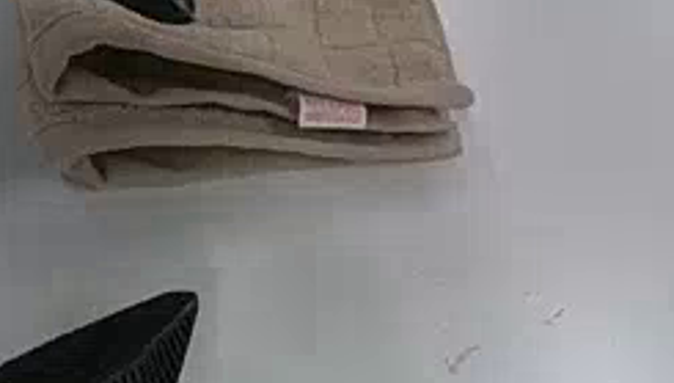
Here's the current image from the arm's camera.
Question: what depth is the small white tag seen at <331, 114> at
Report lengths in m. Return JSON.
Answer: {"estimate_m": 0.23}

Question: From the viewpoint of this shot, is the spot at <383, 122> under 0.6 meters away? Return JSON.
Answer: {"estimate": true}

